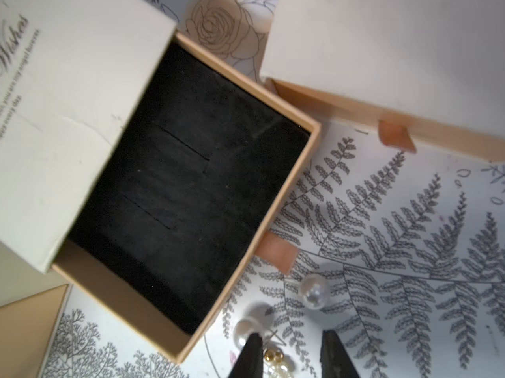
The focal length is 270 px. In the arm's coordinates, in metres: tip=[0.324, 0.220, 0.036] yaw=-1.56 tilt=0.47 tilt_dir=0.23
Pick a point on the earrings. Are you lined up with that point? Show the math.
Earrings: at (279, 373)
Spot straight below the gripper: (296, 317)
Gap right in the picture ≈ -0.007 m
Gap up in the picture ≈ -0.025 m
Picture right, in the arm's axes = (cos(yaw), sin(yaw)) = (cos(-1.56), sin(-1.56)) = (0.011, -1.000)
Picture up, in the arm's axes = (-sin(yaw), cos(yaw)) = (1.000, 0.011)
Move = gap right * picture right + gap up * picture up = -0.007 * (0.011, -1.000) + (-0.025) * (1.000, 0.011) = (-0.025, 0.007) m
Goal = tip + move = (0.324, 0.220) + (-0.025, 0.007) = (0.299, 0.227) m
Distance to move = sqrt((-0.025)^2 + 0.007^2) = 0.026 m
Lined up (within 0.02 m)? 0.026 >= 0.02, so no
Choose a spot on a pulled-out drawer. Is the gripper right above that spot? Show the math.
Pulled-out drawer: at (189, 186)
Spot straight below the gripper: (296, 317)
Gap right in the picture ≈ -0.038 m
Gap up in the picture ≈ 0.053 m
Picture right, in the arm's axes = (cos(yaw), sin(yaw)) = (cos(-1.56), sin(-1.56)) = (0.011, -1.000)
Picture up, in the arm's axes = (-sin(yaw), cos(yaw)) = (1.000, 0.011)
Move = gap right * picture right + gap up * picture up = -0.038 * (0.011, -1.000) + 0.053 * (1.000, 0.011) = (0.053, 0.039) m
Goal = tip + move = (0.324, 0.220) + (0.053, 0.039) = (0.377, 0.259) m
Distance to move = sqrt(0.053^2 + 0.039^2) = 0.066 m
Lined up (within 0.02 m)? 0.066 >= 0.02, so no
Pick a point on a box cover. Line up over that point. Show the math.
Box cover: at (42, 100)
Spot straight below the gripper: (296, 317)
Gap right in the picture ≈ -0.084 m
Gap up in the picture ≈ 0.080 m
Picture right, in the arm's axes = (cos(yaw), sin(yaw)) = (cos(-1.56), sin(-1.56)) = (0.011, -1.000)
Picture up, in the arm's axes = (-sin(yaw), cos(yaw)) = (1.000, 0.011)
Move = gap right * picture right + gap up * picture up = -0.084 * (0.011, -1.000) + 0.080 * (1.000, 0.011) = (0.079, 0.085) m
Goal = tip + move = (0.324, 0.220) + (0.079, 0.085) = (0.403, 0.305) m
Distance to move = sqrt(0.079^2 + 0.085^2) = 0.116 m
Lined up to begin with (within 0.02 m)? 0.116 >= 0.02, so no
